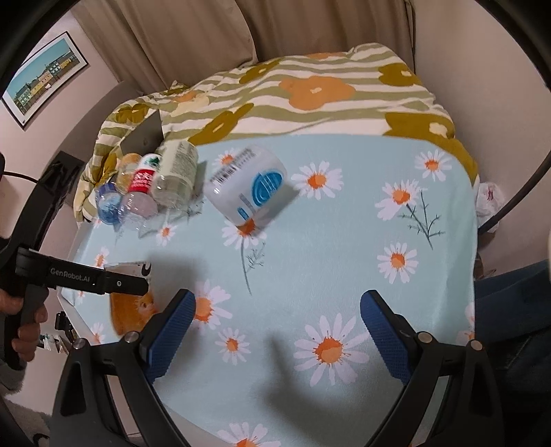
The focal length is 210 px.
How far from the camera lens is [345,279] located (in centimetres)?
18.1

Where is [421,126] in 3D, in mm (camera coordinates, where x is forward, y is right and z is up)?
(313, 297, 222)

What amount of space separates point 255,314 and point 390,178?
8.19 inches

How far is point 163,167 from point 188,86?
167.5 centimetres

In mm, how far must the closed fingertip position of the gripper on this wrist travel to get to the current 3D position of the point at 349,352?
90

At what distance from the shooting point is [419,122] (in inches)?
12.65

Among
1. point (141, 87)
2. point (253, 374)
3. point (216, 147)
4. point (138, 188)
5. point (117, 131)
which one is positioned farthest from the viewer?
point (141, 87)

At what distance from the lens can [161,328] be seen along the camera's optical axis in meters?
0.076

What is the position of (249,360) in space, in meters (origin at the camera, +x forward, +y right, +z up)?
(0.170, -0.025, -0.117)

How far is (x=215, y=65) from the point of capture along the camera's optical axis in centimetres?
108.6

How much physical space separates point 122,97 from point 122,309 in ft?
6.199

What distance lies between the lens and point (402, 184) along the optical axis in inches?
8.06

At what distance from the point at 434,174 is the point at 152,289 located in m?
0.386

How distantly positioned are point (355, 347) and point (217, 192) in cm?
18.8

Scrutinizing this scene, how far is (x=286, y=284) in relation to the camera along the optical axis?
0.640ft

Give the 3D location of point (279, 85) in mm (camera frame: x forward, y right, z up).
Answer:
(688, 16, 595)

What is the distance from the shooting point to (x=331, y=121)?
0.428 metres

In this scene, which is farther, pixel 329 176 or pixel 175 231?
pixel 175 231

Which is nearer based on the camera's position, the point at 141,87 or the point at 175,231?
the point at 175,231

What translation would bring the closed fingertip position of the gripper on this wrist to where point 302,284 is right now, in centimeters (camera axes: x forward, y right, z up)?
(6.1, 2.4, -1.0)

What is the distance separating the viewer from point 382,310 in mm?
88

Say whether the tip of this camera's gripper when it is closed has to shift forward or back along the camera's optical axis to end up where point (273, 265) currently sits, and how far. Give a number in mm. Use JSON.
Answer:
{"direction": "forward", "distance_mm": 78}

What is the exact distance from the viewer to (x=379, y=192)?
20.9 cm

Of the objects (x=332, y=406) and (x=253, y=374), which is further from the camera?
(x=253, y=374)

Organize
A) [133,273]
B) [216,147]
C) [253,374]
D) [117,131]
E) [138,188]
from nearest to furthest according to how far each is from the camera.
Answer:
1. [253,374]
2. [133,273]
3. [138,188]
4. [216,147]
5. [117,131]

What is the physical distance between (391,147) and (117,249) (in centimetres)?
46.4

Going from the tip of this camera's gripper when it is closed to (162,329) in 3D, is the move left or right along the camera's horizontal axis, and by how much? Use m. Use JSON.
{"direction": "left", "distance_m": 0.050}
